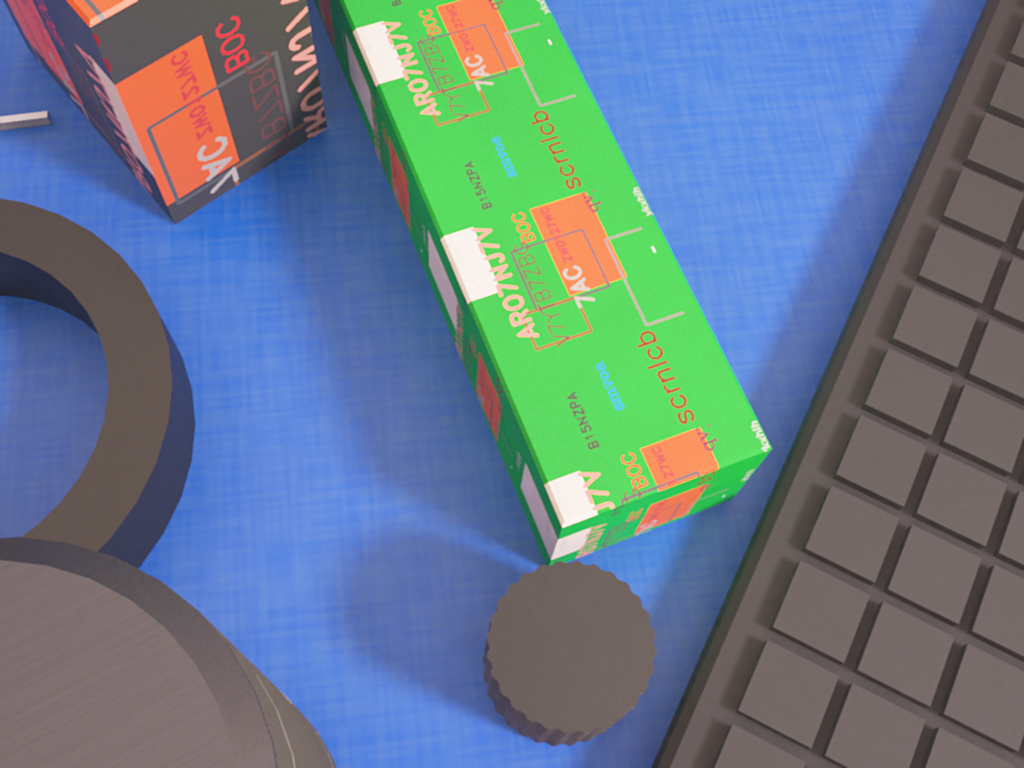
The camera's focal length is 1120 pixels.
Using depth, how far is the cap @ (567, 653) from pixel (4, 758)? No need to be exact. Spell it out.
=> One hundred thirteen millimetres.
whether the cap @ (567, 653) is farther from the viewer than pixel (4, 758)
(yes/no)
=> Yes.
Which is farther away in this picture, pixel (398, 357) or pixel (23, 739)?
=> Pixel (398, 357).
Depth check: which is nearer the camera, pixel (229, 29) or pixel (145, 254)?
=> Pixel (229, 29).
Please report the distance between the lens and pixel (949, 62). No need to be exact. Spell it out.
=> Three hundred sixteen millimetres.
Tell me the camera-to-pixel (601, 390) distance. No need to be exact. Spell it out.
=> Two hundred thirty-one millimetres.
